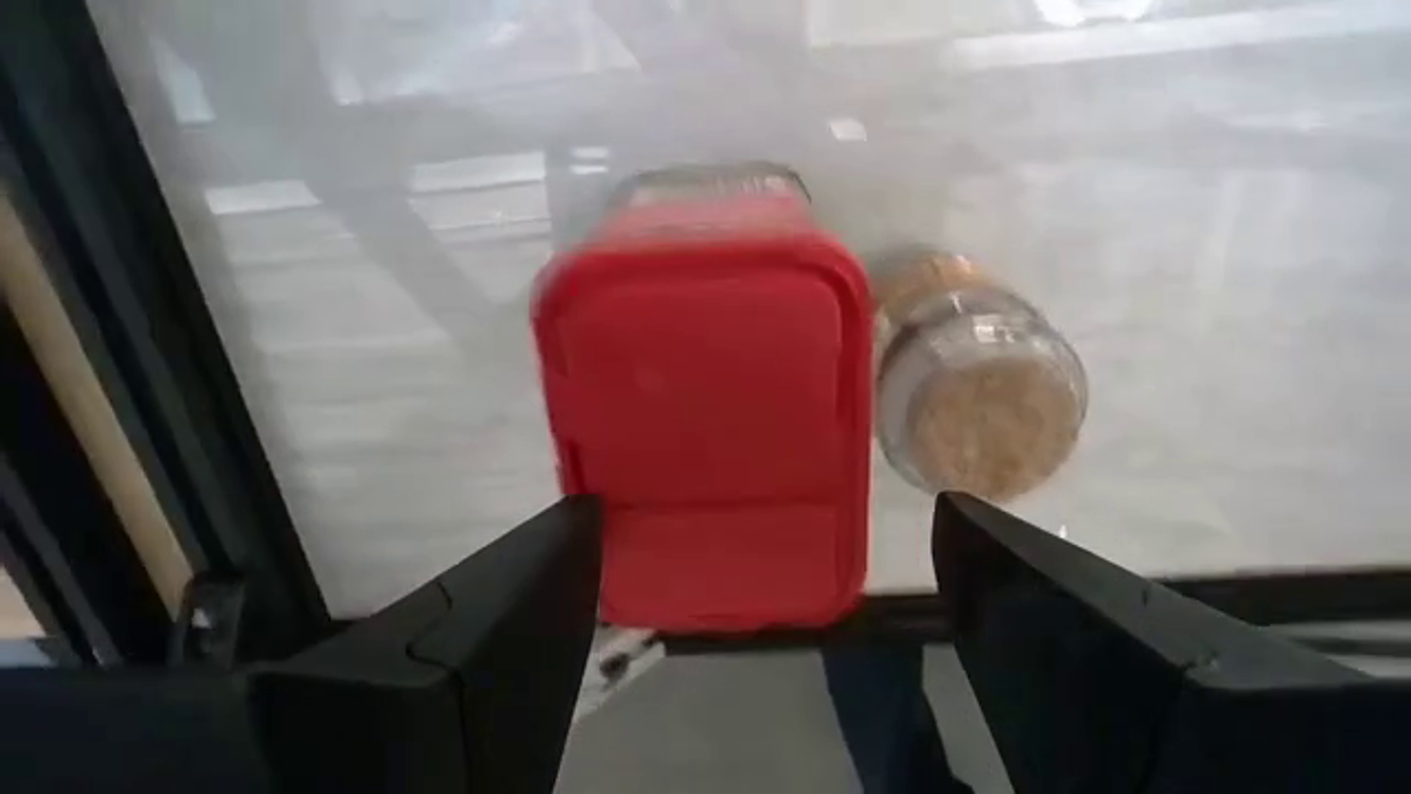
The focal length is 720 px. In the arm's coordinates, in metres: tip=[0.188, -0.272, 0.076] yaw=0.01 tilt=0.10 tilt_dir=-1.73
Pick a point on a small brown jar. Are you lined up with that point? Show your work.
Small brown jar: at (975, 393)
Going straight down, the gripper lands at: (776, 528)
Offset right in the picture ≈ 0.036 m
Offset up in the picture ≈ 0.012 m
Picture right, in the arm's axes = (cos(yaw), sin(yaw)) = (cos(0.01), sin(0.01)) = (1.000, 0.010)
Picture up, in the arm's axes = (-sin(yaw), cos(yaw)) = (-0.010, 1.000)
Move = offset right × picture right + offset up × picture up = 0.036 × (1.000, 0.010) + 0.012 × (-0.010, 1.000) = (0.036, 0.012) m
Goal = tip + move = (0.188, -0.272) + (0.036, 0.012) = (0.224, -0.260) m
Distance to move = √(0.036² + 0.012²) = 0.038 m
Lined up (within 0.02 m)? 0.038 ≥ 0.02, so no
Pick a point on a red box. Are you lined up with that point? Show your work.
Red box: at (706, 420)
Going straight down, the gripper lands at: (776, 528)
Offset right in the picture ≈ -0.010 m
Offset up in the picture ≈ 0.020 m
Picture right, in the arm's axes = (cos(yaw), sin(yaw)) = (cos(0.01), sin(0.01)) = (1.000, 0.010)
Picture up, in the arm's axes = (-sin(yaw), cos(yaw)) = (-0.010, 1.000)
Move = offset right × picture right + offset up × picture up = -0.010 × (1.000, 0.010) + 0.020 × (-0.010, 1.000) = (-0.010, 0.020) m
Goal = tip + move = (0.188, -0.272) + (-0.010, 0.020) = (0.178, -0.252) m
Distance to move = √((-0.010)² + 0.020²) = 0.022 m
Lined up (within 0.02 m)? 0.022 ≥ 0.02, so no
